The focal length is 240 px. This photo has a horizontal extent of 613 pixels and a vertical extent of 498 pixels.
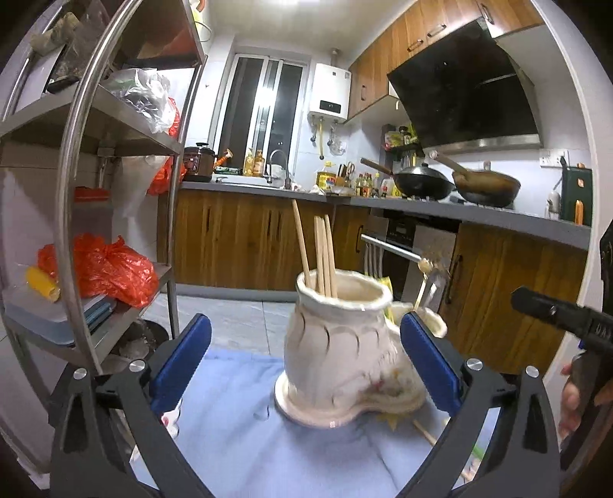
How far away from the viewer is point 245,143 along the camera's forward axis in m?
1.970

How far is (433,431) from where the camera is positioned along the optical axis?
0.585 feet

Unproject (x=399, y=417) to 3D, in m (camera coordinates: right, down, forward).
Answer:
(0.112, 0.194, 0.208)

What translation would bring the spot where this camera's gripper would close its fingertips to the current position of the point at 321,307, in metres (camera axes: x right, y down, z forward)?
(0.013, 0.007, 0.039)

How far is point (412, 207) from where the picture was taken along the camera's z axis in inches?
30.00

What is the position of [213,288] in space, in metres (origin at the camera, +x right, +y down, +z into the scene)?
(-0.615, 0.258, 1.523)

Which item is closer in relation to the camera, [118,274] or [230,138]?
[118,274]

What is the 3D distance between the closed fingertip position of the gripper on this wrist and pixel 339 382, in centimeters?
8.8

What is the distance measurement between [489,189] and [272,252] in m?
1.290

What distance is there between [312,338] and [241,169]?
2039 mm

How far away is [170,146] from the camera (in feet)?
1.889

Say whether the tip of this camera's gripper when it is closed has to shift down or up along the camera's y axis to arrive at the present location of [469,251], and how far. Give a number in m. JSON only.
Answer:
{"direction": "up", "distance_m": 0.035}

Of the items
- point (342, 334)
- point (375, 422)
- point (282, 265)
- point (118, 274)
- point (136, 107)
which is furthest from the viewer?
point (282, 265)

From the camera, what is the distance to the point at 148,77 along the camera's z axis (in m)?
0.314

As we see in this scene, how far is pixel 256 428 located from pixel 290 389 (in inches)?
2.28

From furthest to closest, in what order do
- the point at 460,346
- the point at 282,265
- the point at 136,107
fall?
the point at 282,265 > the point at 460,346 > the point at 136,107

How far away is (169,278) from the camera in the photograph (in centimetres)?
72.5

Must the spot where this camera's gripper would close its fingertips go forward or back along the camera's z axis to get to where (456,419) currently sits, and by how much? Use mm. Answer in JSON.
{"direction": "back", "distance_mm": 89}

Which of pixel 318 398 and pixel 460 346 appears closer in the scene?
pixel 318 398

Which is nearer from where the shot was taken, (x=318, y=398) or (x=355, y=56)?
(x=318, y=398)

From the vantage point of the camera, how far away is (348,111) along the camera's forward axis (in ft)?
5.934

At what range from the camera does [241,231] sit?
1478mm

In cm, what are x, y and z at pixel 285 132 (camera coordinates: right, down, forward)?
(-17.5, -112.3, 203.2)

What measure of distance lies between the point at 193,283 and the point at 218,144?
4.197 feet

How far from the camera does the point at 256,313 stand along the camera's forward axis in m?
1.458

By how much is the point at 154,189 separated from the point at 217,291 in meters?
0.798

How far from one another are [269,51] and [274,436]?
267.9cm
